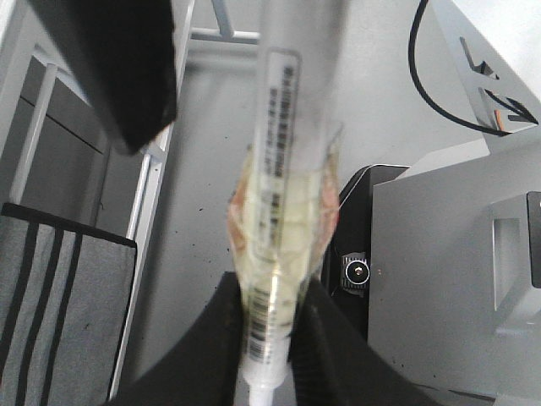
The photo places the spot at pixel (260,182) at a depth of 83 millimeters.
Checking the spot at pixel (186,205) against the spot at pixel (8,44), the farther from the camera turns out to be the spot at pixel (186,205).
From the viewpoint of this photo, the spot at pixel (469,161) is 568 millimeters away.
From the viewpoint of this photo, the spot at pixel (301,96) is 72 millimeters away.
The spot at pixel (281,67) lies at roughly 70 millimeters from the camera.
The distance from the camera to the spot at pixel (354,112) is 1136 millimeters.
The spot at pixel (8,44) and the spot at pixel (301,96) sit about 301 millimeters from each other.
